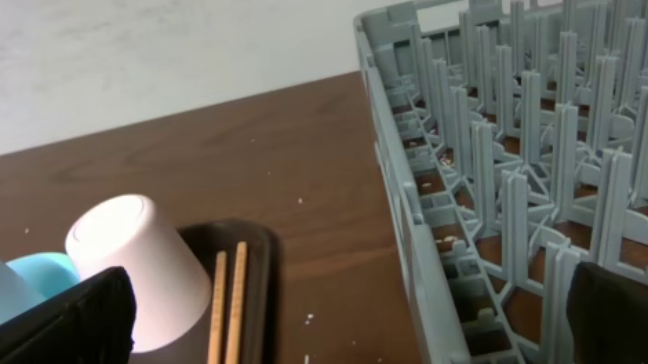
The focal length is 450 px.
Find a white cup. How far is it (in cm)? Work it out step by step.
Pixel: (122, 236)
Opposite edges: (95, 207), (185, 333)
Apparent size = √((185 − 95)² + (333 − 207)²) = 155 px
Physical size ≈ 10.1 cm
Depth = focal length × physical size / apparent size = 450 × 10.1 / 155 = 29.3 cm
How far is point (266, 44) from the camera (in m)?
0.590
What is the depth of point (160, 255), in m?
0.278
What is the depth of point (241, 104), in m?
0.606
